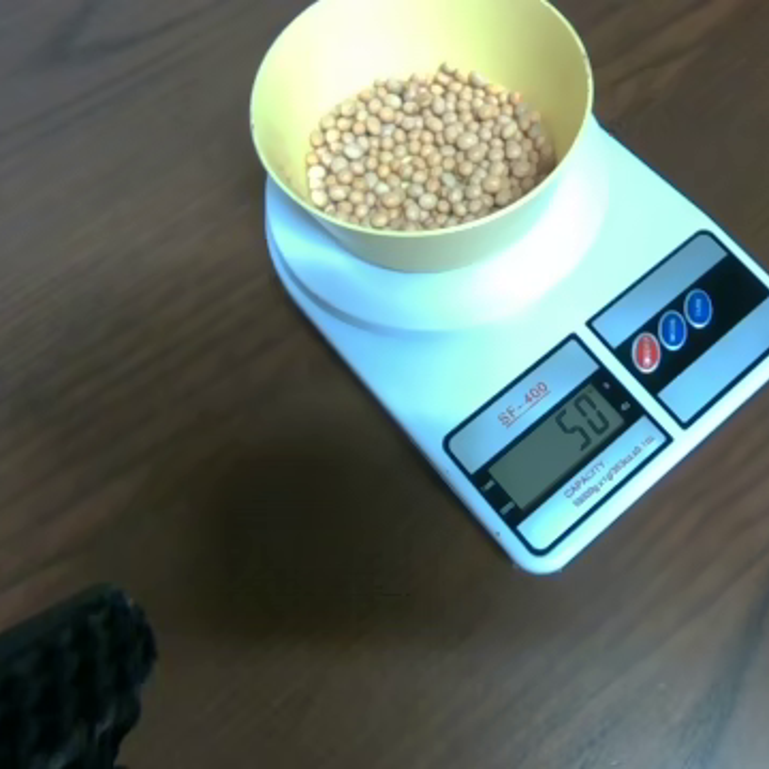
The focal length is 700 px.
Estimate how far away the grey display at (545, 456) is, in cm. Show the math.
Actual size ≈ 5.1 cm
Endpoints: (506, 490), (608, 402)
Size in pixels = sqrt((608 - 506)^2 + (490 - 402)^2) = 135 px
Distance from the camera = focal length * actual size / size in pixels = 700 * 5.1 / 135 = 26.4 cm
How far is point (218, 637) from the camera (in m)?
0.251
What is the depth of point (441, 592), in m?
0.254
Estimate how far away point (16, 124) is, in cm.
35.2
